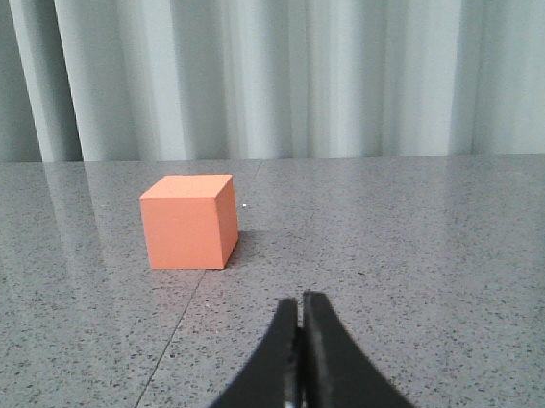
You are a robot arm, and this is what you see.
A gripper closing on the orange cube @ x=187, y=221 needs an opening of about 8 cm.
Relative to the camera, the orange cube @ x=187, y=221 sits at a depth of 37 cm.
